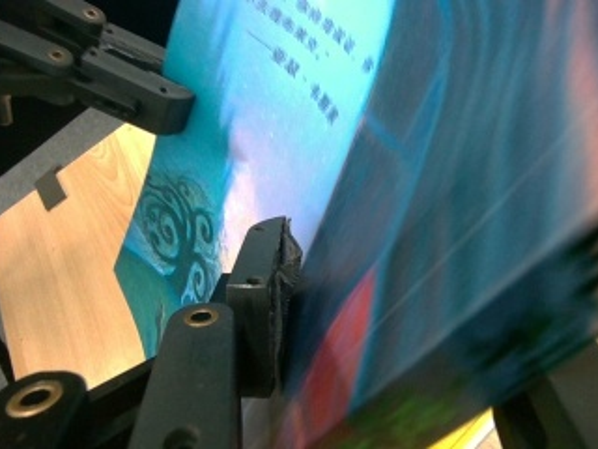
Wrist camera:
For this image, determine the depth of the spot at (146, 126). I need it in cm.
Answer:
16.5 cm.
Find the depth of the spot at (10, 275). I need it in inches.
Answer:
Estimated at 13.4 in.
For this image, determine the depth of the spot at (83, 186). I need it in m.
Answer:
Around 0.366 m.
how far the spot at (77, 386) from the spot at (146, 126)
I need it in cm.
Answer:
Roughly 12.7 cm in a straight line.
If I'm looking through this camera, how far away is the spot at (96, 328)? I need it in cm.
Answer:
Roughly 28.6 cm from the viewpoint.
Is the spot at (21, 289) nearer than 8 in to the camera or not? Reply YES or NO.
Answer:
NO
